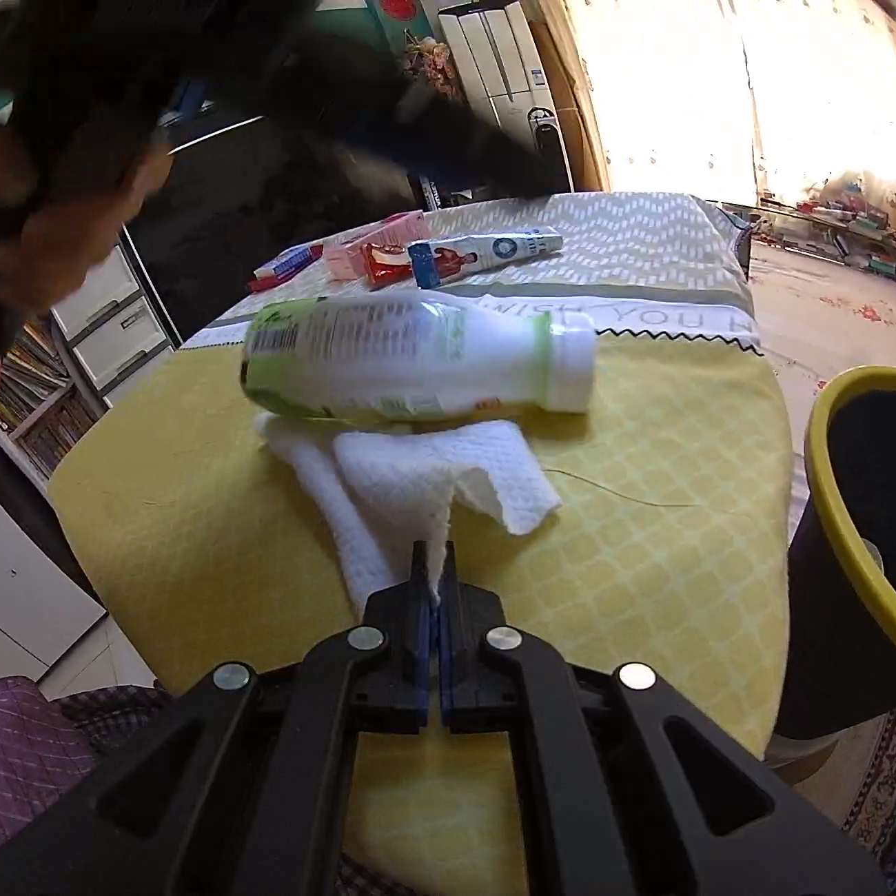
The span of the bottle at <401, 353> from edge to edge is 5 cm.
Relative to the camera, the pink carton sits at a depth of 43 cm.
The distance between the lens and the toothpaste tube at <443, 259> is 32 cm.
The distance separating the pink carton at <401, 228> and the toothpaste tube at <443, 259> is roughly 16 cm.
